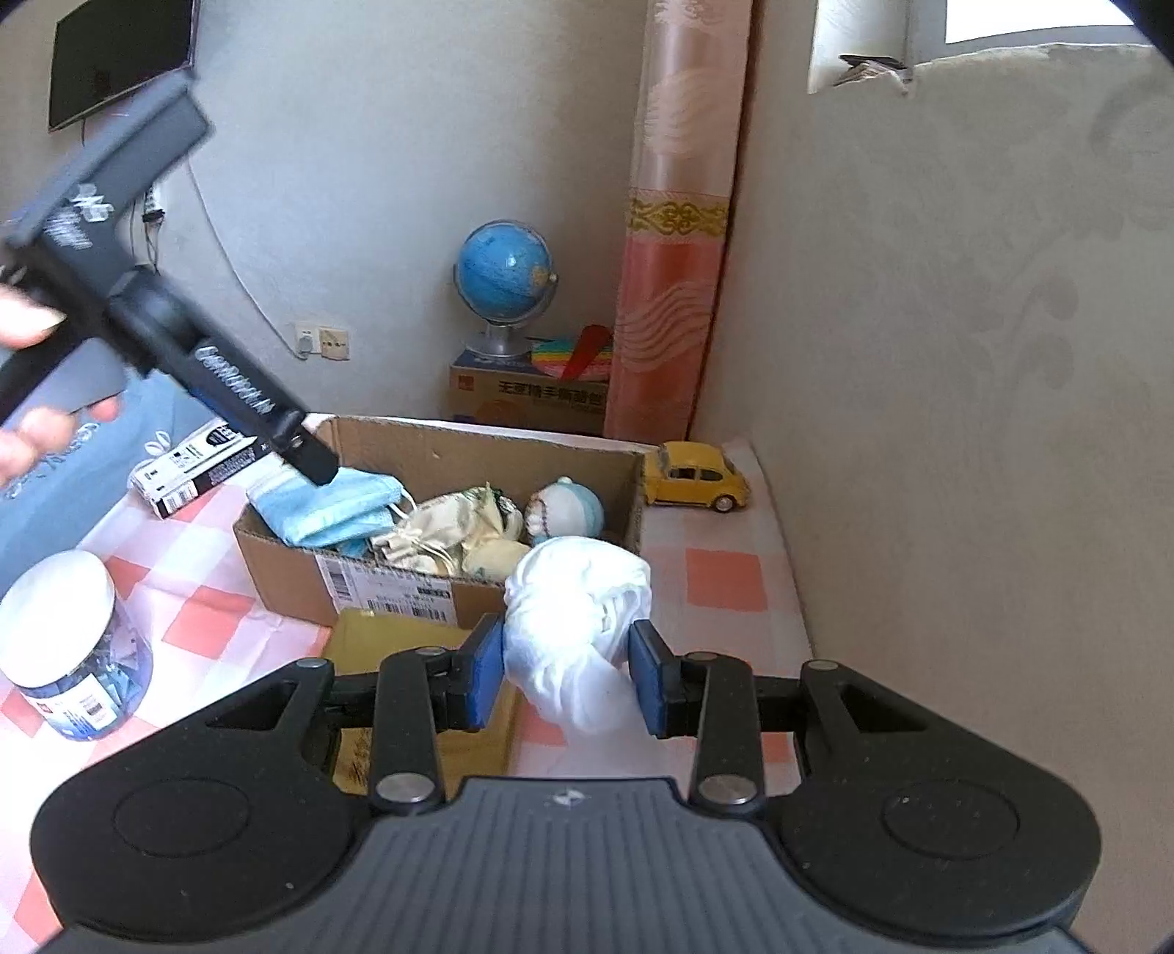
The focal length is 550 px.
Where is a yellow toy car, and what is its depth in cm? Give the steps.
Pixel: (682, 472)
Opposite edges: (693, 504), (700, 443)
Apparent size = sqrt((700 - 693)^2 + (504 - 443)^2) = 61 px
Physical size: about 4.9 cm
Distance = focal length * physical size / apparent size = 550 * 4.9 / 61 = 44.2 cm
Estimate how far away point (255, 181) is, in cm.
104.1
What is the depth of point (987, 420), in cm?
17.7
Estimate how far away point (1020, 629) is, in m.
0.14
